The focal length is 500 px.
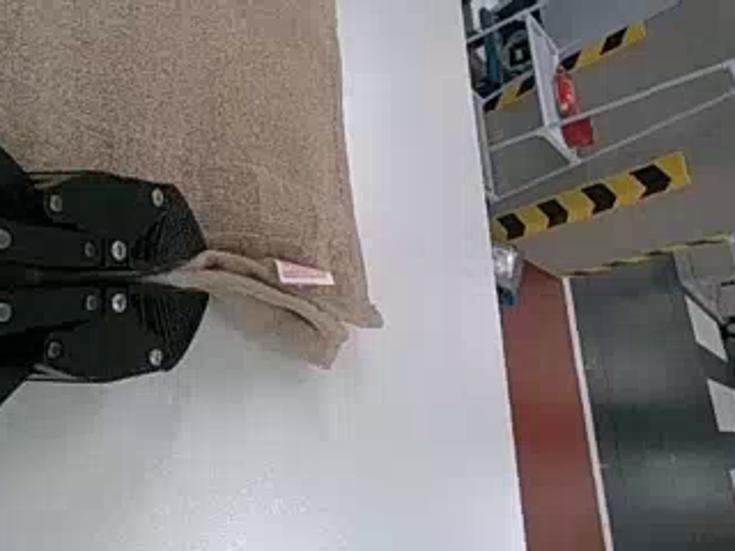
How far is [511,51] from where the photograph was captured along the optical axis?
239.1 centimetres

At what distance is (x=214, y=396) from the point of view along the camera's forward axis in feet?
0.680

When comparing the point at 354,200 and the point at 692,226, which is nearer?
the point at 354,200

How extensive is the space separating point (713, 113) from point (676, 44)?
1.147 feet

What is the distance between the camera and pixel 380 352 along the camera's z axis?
11.37 inches

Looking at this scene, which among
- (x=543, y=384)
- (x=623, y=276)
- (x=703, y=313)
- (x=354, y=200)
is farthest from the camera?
(x=703, y=313)

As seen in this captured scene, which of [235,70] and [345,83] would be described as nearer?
[235,70]

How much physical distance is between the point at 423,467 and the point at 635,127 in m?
1.975

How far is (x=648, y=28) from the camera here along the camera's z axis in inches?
75.68

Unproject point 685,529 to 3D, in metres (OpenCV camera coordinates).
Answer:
(2.274, 1.815, 3.513)

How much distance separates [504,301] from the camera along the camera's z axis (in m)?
2.095

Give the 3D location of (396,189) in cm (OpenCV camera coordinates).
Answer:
(2.0, -5.9, 34.1)

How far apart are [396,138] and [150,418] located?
9.83 inches

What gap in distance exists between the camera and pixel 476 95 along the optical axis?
7.652ft

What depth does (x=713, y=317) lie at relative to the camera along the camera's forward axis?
267.85 inches

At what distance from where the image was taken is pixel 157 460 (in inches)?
7.25

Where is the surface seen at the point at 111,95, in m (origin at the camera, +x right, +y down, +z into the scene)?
(-0.103, -0.073, 0.200)

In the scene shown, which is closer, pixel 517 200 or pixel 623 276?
pixel 517 200

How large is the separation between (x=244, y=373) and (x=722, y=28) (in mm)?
2207

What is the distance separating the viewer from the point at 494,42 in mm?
2380

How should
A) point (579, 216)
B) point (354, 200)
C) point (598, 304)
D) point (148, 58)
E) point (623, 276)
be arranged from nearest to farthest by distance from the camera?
1. point (148, 58)
2. point (354, 200)
3. point (579, 216)
4. point (598, 304)
5. point (623, 276)

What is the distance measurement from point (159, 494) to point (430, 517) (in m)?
0.162

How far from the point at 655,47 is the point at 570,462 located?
1898 millimetres
